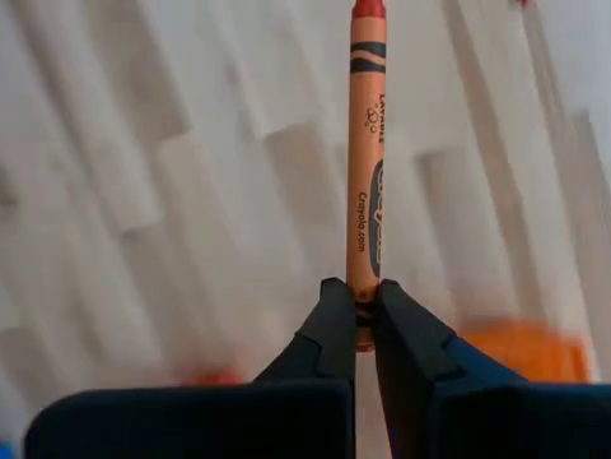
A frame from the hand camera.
**What's the camera's distance to the point at (335, 270)?
A) 47.3 cm B) 29.1 cm**
B) 29.1 cm

**I'd like to know the distance between the point at (335, 270) and the point at (113, 117).
A) 11.8 cm B) 28.8 cm C) 18.4 cm**
C) 18.4 cm

**ok so the point at (126, 338) and the point at (453, 355), which one is further away from the camera in this shot
A) the point at (453, 355) B) the point at (126, 338)**
B) the point at (126, 338)

